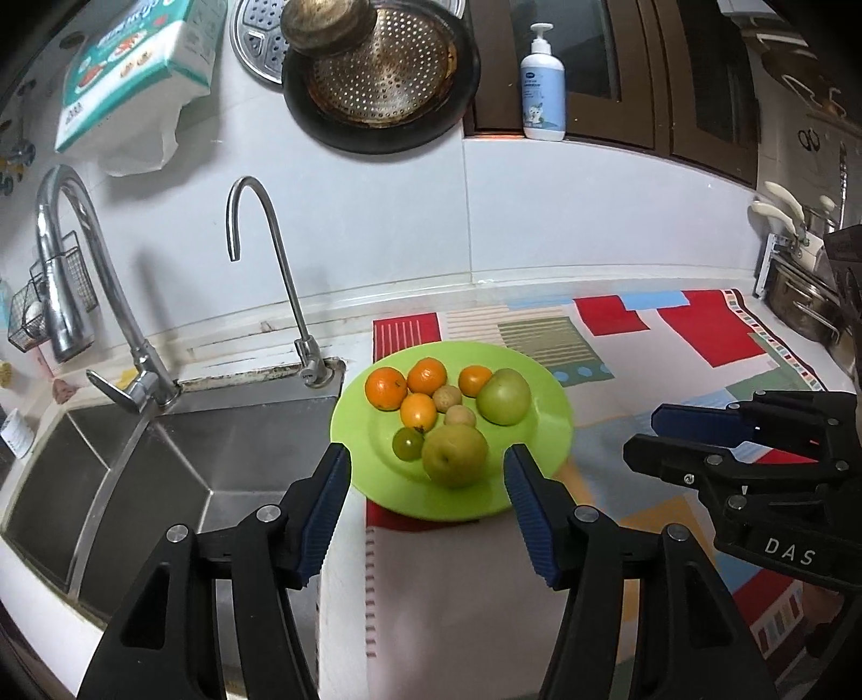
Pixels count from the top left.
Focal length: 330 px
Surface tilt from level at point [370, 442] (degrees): 20
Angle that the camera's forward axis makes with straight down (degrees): 55
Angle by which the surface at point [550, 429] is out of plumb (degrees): 73
